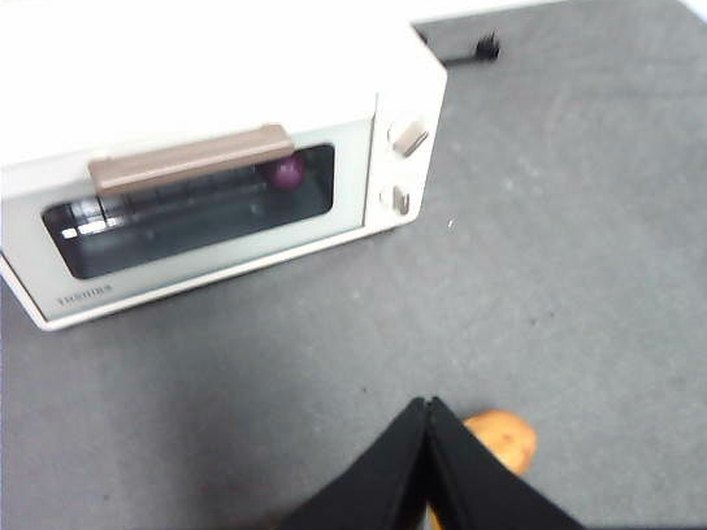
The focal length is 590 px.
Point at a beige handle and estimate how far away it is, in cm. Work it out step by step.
Position in the image: (122, 174)
Opposite edges: (93, 179), (290, 139)
Span in pixels = sqrt((290 - 93)^2 + (179 - 139)^2) = 201 px
True span ≈ 13.3 cm
Depth = focal length * true span / span in pixels = 590 * 13.3 / 201 = 39.0 cm
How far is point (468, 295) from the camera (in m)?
0.622
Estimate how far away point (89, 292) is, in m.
0.501
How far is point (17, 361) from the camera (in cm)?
51.8
